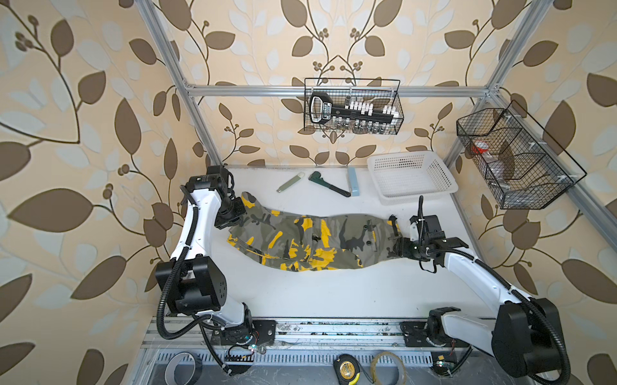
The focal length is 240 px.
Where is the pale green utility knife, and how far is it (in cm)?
(294, 179), 117.0 cm
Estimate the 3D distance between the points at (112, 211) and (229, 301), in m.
0.40
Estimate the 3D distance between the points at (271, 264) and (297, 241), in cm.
13.5
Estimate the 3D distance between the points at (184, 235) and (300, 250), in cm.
50.6
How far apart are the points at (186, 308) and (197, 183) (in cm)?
27.3
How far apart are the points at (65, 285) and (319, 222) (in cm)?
74.0
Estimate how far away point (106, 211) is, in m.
0.62
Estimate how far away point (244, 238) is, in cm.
83.2
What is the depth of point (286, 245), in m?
0.93
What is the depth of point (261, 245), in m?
0.87
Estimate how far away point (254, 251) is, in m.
0.86
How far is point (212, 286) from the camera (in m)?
0.44
